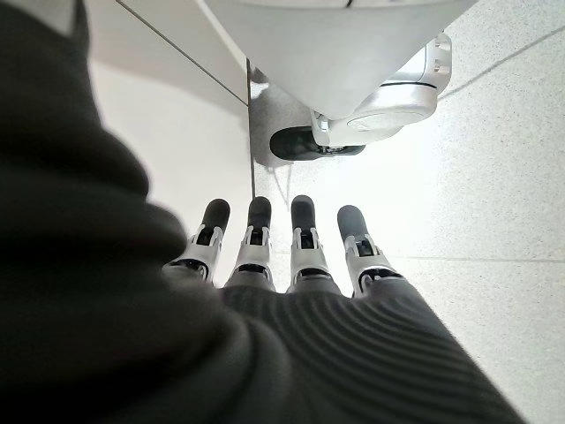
Q1. If you measured straight from point [237, 124] to point [119, 41] with a ruler, what would you get?
Options: 6.9cm | 12.9cm | 24.3cm
A1. 24.3cm

Q2. Estimate the distance between the camera and point [281, 204].
Options: 31.0cm | 97.5cm | 55.0cm
A2. 55.0cm

Q3. hey which is further back, point [237, 124] or point [434, 255]
Options: point [237, 124] | point [434, 255]
A3. point [434, 255]

Q4. Where along the depth axis is point [414, 155], counting from the camera?
Options: 33.4cm | 48.5cm
A4. 48.5cm

Q5. Point [119, 41] and point [480, 291]: how much farther off is the second one?
Options: 13.9cm | 3.3cm | 6.8cm | 28.4cm
A5. 28.4cm

Q6. How far would I have to move to get from point [530, 122] to point [480, 291] in a straight line?
Options: 30.5cm | 59.3cm | 223.0cm | 114.9cm
A6. 30.5cm

Q7. Say the depth of point [530, 122].
Options: 77.2cm | 24.4cm | 13.7cm | 43.4cm
A7. 43.4cm

